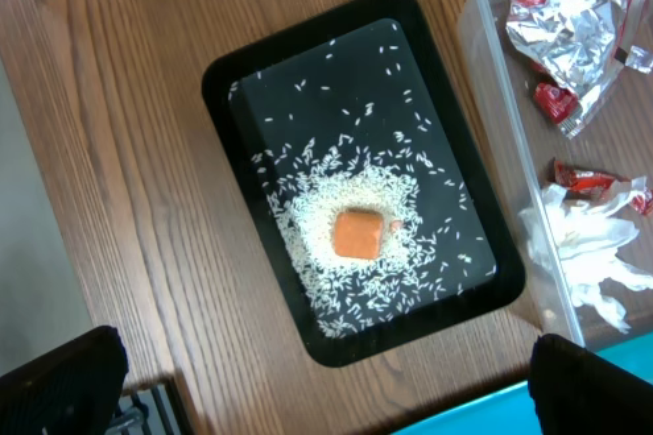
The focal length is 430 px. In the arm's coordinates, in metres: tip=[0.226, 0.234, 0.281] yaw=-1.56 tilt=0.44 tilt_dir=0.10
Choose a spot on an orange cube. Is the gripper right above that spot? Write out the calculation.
Orange cube: at (358, 230)
Where the gripper would land: (339, 232)
Error right in the image ≈ 0.015 m
Error up in the image ≈ 0.003 m
Image right, in the arm's axes = (cos(yaw), sin(yaw)) = (cos(-1.56), sin(-1.56)) = (0.011, -1.000)
Image up, in the arm's axes = (-sin(yaw), cos(yaw)) = (1.000, 0.011)
Move = error right × image right + error up × image up = 0.015 × (0.011, -1.000) + 0.003 × (1.000, 0.011) = (0.003, -0.015) m
Goal = tip + move = (0.226, 0.234) + (0.003, -0.015) = (0.229, 0.219) m
Length of the move = √(0.003² + (-0.015)²) = 0.015 m
Lined up (within 0.02 m)? 0.015 < 0.02, so yes
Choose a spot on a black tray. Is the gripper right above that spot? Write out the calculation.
Black tray: at (387, 7)
Where the gripper would land: (339, 232)
Error right in the image ≈ 0.039 m
Error up in the image ≈ 0.193 m
Image right, in the arm's axes = (cos(yaw), sin(yaw)) = (cos(-1.56), sin(-1.56)) = (0.011, -1.000)
Image up, in the arm's axes = (-sin(yaw), cos(yaw)) = (1.000, 0.011)
Move = error right × image right + error up × image up = 0.039 × (0.011, -1.000) + 0.193 × (1.000, 0.011) = (0.193, -0.037) m
Goal = tip + move = (0.226, 0.234) + (0.193, -0.037) = (0.419, 0.197) m
Length of the move = √(0.193² + (-0.037)²) = 0.197 m
Lined up (within 0.02 m)? 0.197 ≥ 0.02, so no
